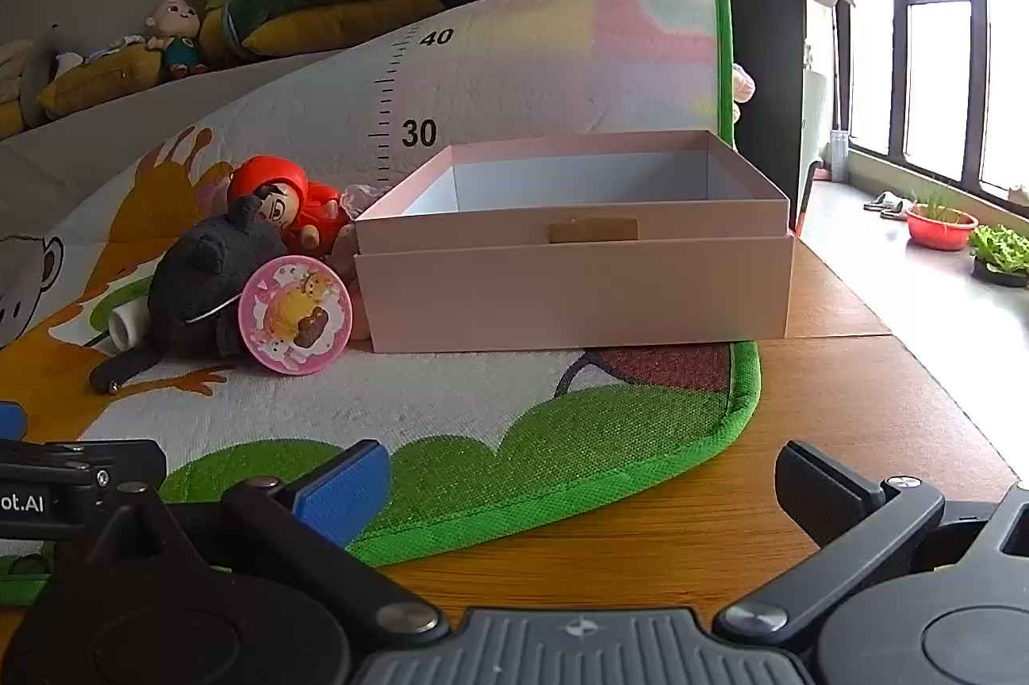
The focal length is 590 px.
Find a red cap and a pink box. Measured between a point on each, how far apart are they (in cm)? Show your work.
Red cap: pixel (257, 170), depth ≈ 29.9 cm
Pink box: pixel (593, 239), depth ≈ 24.9 cm
Difference in the image plane ≈ 19.9 cm
Depth difference = 29.9 − 24.9 = 5.0 cm
Straight-line distance = √(difference in the image plane² + depth difference²) = √(19.9² + 5.0²) = 20.5 cm
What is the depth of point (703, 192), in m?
0.43
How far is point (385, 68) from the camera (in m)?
0.48
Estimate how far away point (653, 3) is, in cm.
46.7
